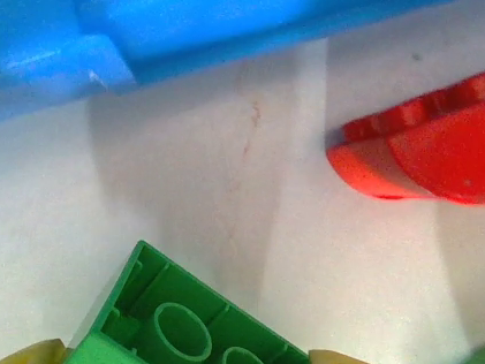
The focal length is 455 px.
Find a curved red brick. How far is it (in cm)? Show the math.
Location: (448, 149)
Edges: (434, 91), (476, 204)
Apparent size = √((476 - 434)² + (204 - 91)²) = 121 px
Real size ≈ 2.4 cm
Depth = focal length × real size / apparent size = 455 × 2.4 / 121 = 9.0 cm
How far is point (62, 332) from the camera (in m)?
0.111
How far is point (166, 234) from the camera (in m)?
0.112
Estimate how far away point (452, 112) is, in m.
0.084
